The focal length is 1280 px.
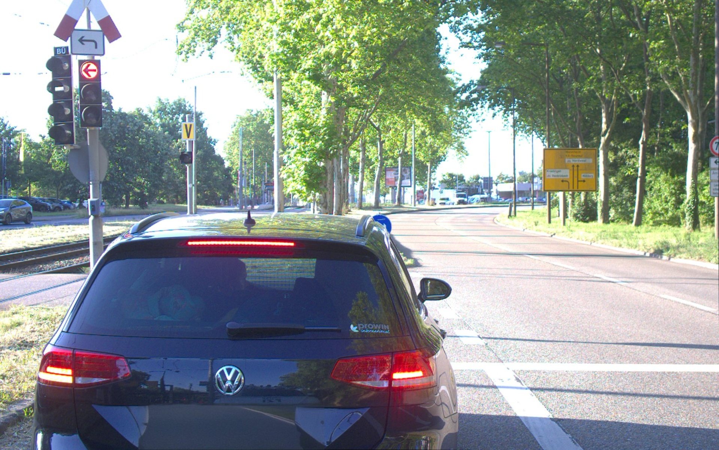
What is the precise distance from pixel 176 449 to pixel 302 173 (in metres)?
36.2

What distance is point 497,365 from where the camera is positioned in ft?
39.8

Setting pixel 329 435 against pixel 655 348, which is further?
pixel 655 348

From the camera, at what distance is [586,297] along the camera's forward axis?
21244 millimetres

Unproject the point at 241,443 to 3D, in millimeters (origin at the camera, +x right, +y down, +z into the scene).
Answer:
(-430, 822, 4770)

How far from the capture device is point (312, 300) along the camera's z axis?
4831 millimetres

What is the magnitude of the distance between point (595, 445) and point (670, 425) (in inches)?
40.3

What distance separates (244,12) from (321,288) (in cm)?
4928

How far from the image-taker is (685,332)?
15502mm

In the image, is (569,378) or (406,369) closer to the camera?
(406,369)

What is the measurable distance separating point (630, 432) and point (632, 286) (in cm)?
1600

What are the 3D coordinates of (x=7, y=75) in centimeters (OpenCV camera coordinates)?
(-1167, -479, 4279)

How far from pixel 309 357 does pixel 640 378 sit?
724 centimetres

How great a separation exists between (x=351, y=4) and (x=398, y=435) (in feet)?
100

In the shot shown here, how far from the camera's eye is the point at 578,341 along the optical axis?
47.0 ft

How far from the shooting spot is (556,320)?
16.8 metres

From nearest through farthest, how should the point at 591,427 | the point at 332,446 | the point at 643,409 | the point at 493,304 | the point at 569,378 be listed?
1. the point at 332,446
2. the point at 591,427
3. the point at 643,409
4. the point at 569,378
5. the point at 493,304

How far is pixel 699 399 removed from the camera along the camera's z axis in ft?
33.7

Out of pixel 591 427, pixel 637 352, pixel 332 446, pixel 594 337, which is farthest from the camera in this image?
pixel 594 337

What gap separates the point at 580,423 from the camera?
9068mm

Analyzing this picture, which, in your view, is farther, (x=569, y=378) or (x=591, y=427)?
(x=569, y=378)

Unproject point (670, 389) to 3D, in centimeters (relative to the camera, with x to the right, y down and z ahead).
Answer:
(261, 140, 1070)

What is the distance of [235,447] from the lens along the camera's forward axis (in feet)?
15.5
